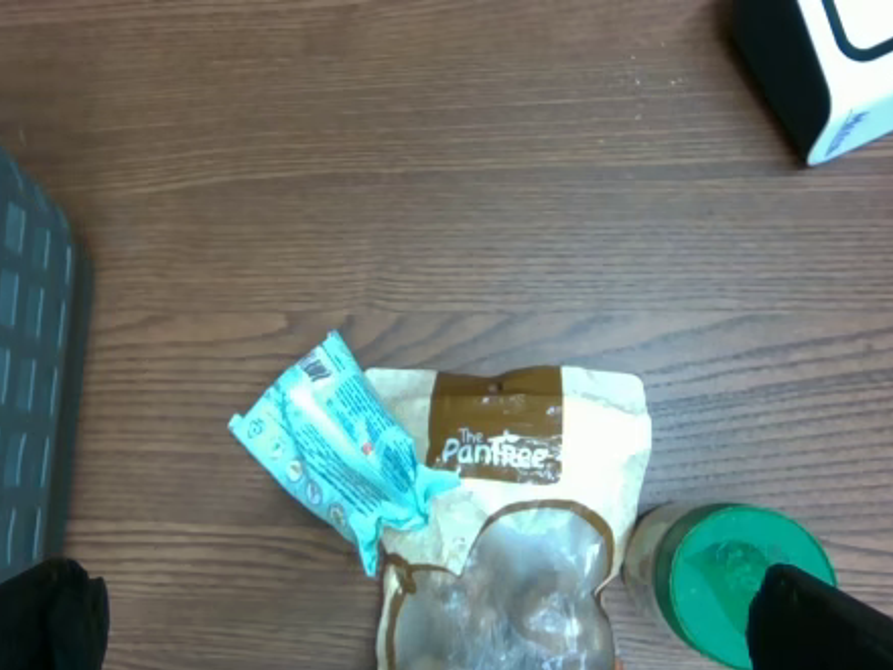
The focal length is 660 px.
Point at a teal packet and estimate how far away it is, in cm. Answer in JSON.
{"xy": [319, 433], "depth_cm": 33.5}
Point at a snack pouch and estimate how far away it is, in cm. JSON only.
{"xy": [496, 640], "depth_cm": 31.3}
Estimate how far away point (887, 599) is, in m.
0.331
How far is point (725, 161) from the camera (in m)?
0.383
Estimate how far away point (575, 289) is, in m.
0.377
